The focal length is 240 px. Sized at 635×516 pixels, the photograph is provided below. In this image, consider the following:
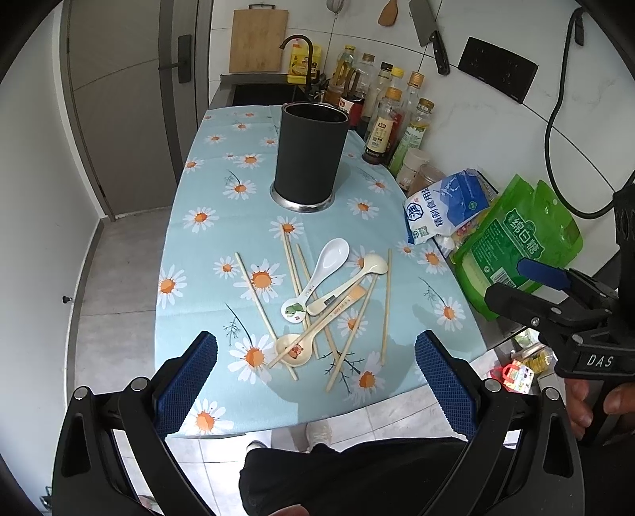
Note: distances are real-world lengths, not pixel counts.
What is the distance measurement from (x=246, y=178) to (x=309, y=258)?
8.82 inches

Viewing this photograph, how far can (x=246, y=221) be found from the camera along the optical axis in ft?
1.25

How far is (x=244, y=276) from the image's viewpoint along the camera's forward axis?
0.32 metres

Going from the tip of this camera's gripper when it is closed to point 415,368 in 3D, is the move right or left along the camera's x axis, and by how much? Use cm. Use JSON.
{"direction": "right", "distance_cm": 12.7}

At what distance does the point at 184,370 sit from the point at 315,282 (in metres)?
0.26

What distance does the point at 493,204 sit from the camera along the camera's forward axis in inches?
12.48

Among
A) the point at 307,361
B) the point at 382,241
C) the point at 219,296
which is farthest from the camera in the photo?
the point at 382,241

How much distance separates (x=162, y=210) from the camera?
1503 millimetres

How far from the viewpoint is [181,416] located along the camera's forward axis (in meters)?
0.07

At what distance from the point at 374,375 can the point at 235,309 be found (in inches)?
7.50

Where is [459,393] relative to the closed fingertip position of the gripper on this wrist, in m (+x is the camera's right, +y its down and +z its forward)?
(0.050, 0.011, -0.062)

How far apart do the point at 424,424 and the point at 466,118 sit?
4.328ft

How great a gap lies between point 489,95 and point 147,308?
1605 mm

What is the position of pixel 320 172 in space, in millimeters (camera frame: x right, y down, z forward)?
(2, -146, 366)

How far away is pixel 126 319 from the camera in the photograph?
40.76 inches

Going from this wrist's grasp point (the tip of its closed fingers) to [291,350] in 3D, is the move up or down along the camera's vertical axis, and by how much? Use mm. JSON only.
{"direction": "down", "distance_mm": 64}

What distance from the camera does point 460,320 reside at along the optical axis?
1.117ft

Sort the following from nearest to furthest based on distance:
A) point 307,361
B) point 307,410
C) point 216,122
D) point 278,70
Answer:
point 307,410, point 307,361, point 216,122, point 278,70

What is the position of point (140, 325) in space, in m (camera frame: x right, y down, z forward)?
(-0.968, 0.325, 1.041)

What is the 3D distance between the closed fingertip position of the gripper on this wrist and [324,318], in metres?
0.17

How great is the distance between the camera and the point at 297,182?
378 millimetres

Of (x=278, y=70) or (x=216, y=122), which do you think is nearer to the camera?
(x=216, y=122)

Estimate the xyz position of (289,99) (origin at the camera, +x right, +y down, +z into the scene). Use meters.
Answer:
(-0.151, -0.850, 1.041)

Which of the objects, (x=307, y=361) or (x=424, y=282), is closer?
(x=307, y=361)

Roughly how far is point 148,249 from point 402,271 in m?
1.55

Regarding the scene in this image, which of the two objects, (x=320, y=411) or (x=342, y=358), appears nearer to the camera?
(x=320, y=411)

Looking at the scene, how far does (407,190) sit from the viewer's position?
0.50m
